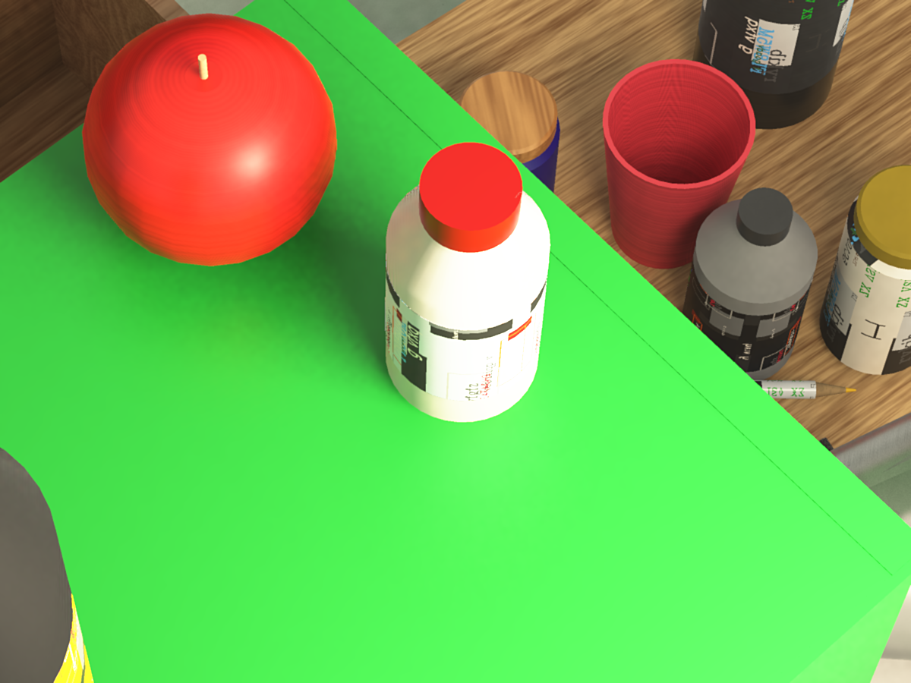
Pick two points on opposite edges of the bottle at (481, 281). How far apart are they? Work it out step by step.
Physical size ≈ 4.8 cm
Endpoints: (386, 281), (546, 281)
Apparent size = 546 - 386 = 160 px
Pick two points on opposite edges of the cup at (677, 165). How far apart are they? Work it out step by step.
Physical size ≈ 8.0 cm
Endpoints: (603, 132), (731, 190)
Apparent size = √((731 - 603)² + (190 - 132)²) = 141 px
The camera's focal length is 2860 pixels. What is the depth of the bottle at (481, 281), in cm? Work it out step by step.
Distance = focal length × physical size / apparent size = 2860 × 4.8 / 160 = 85.8 cm
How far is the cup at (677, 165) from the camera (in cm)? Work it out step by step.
Distance = focal length × physical size / apparent size = 2860 × 8.0 / 141 = 162.3 cm
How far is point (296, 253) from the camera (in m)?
0.94
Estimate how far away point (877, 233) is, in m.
1.56
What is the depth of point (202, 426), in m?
0.91
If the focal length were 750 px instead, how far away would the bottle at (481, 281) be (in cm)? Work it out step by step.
Distance = focal length × physical size / apparent size = 750 × 4.8 / 160 = 22.5 cm
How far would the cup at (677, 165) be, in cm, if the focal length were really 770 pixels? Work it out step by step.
Distance = focal length × physical size / apparent size = 770 × 8.0 / 141 = 43.7 cm
